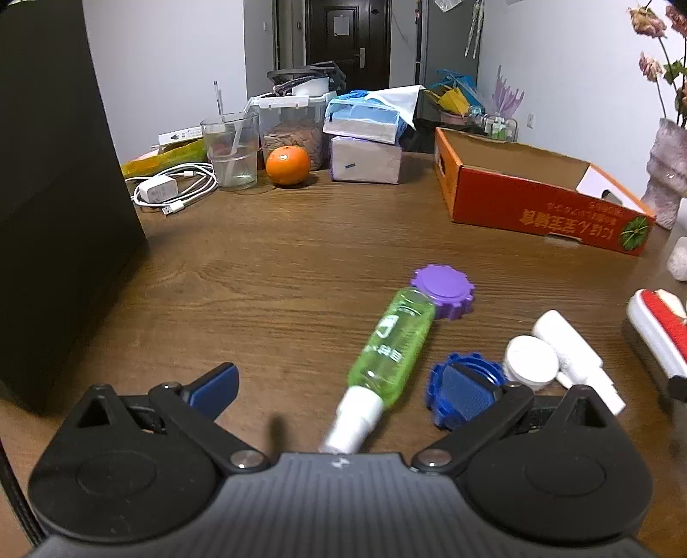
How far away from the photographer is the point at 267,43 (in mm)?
2406

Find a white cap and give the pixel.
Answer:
[530, 360]

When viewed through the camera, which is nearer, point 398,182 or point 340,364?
point 340,364

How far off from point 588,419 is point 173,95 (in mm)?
3134

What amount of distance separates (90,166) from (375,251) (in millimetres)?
306

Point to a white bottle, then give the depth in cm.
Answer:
(571, 347), 18.6 cm

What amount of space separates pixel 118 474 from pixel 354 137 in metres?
0.450

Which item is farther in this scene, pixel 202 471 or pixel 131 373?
pixel 131 373

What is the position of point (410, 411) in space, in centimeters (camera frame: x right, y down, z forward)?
(4.2, 7.7, 18.5)

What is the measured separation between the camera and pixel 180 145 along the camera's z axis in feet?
1.642

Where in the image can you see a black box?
[56,193]

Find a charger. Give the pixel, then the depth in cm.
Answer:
(171, 191), 41.8 cm

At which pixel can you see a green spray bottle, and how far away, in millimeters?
(393, 343), 188 millimeters

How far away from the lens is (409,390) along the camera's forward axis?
19.7 cm

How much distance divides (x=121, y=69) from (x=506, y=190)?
3360mm

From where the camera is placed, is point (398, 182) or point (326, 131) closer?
point (326, 131)

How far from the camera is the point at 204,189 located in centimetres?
44.9

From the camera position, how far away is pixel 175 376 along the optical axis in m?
0.200

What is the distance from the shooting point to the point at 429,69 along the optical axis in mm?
2352

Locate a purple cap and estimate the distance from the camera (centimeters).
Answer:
[444, 289], 24.5 centimeters

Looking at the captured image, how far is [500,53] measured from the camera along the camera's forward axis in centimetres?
175.9

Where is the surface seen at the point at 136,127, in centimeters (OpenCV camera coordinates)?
(-197.0, -152.4, 233.0)

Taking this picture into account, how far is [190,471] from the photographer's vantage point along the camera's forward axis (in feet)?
0.167
